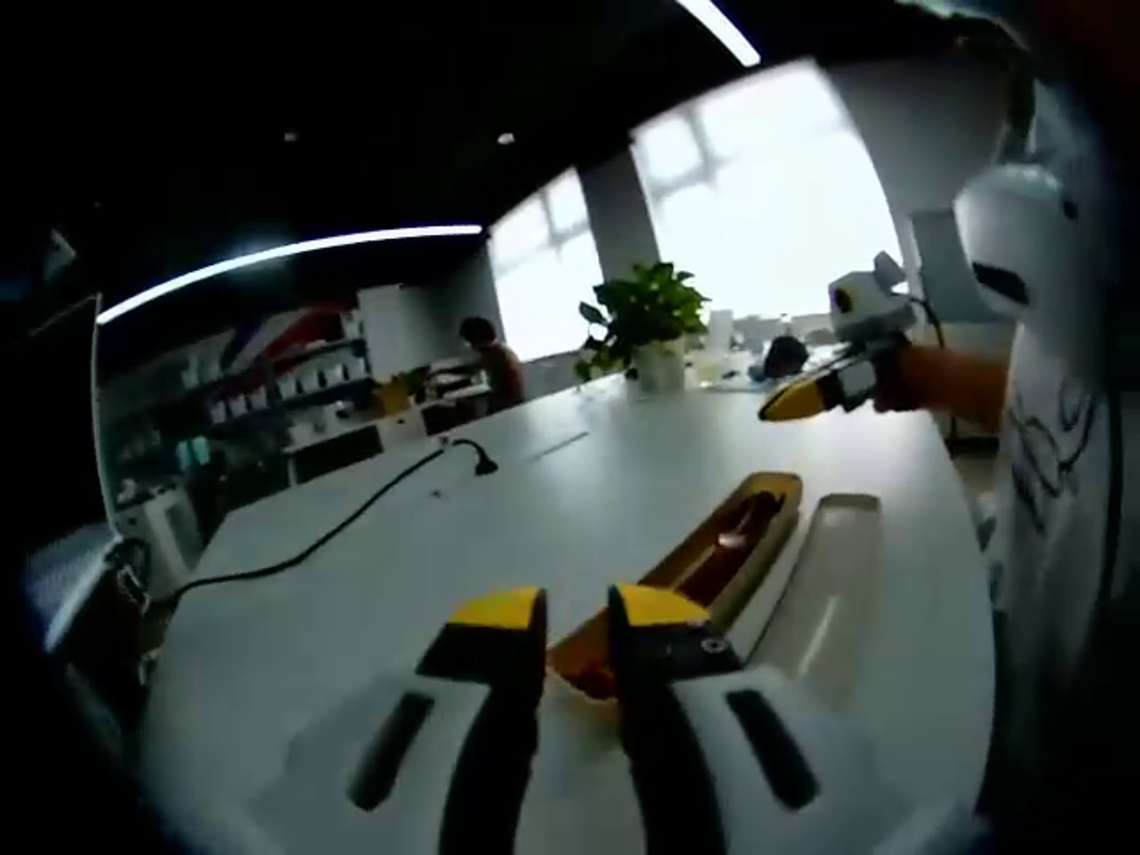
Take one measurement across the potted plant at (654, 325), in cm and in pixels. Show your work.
Physical size ~ 33.6 cm
Edges: (591, 322), (704, 329)
Size in pixels = sqrt((704 - 591)**2 + (329 - 322)**2) = 113 px
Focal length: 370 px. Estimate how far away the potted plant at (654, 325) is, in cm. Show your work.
Distance = focal length * physical size / size in pixels = 370 * 33.6 / 113 = 110.0 cm
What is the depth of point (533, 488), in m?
0.452
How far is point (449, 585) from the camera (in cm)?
26.5
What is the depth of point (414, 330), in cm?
463.2
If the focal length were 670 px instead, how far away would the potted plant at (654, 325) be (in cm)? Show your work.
Distance = focal length * physical size / size in pixels = 670 * 33.6 / 113 = 199.2 cm
